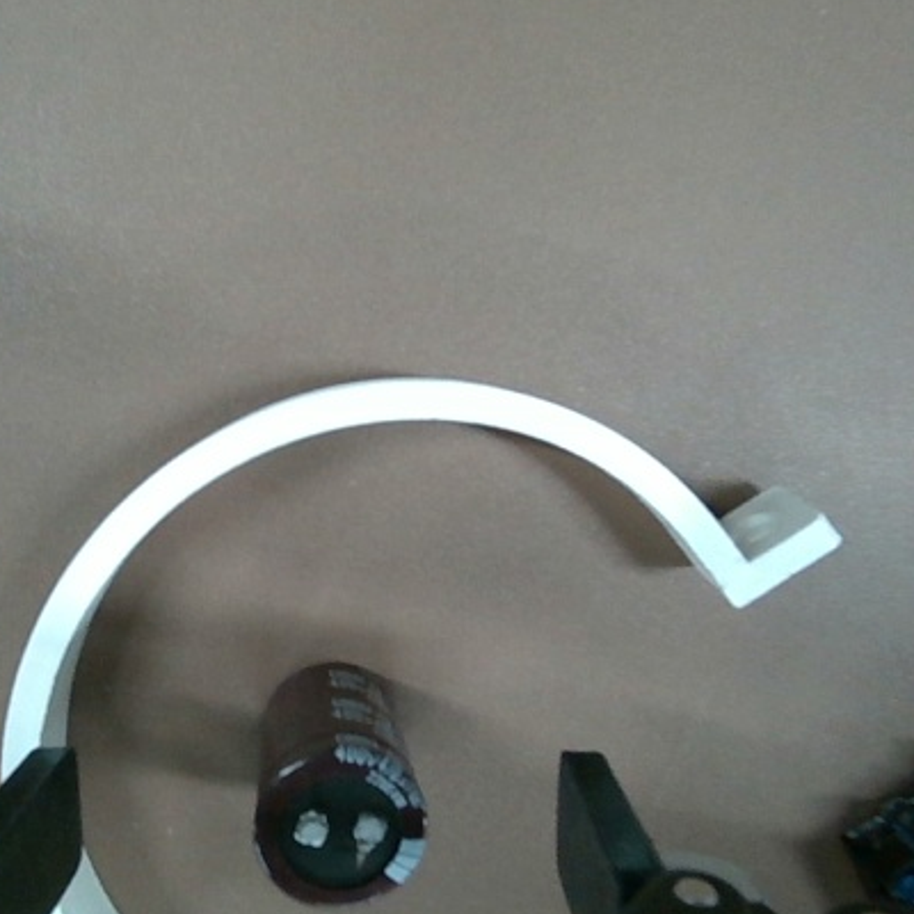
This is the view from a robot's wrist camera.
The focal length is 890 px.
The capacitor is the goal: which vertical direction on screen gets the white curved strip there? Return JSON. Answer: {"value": "down"}
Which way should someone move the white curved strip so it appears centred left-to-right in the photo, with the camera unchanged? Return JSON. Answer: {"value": "right"}
